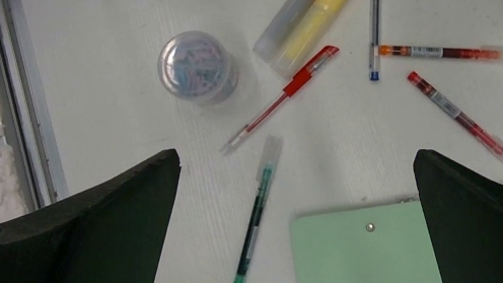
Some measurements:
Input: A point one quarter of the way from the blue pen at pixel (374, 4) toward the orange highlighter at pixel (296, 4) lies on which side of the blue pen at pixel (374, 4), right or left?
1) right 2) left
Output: 2)
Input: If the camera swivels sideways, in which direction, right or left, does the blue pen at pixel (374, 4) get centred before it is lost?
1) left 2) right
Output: 2)
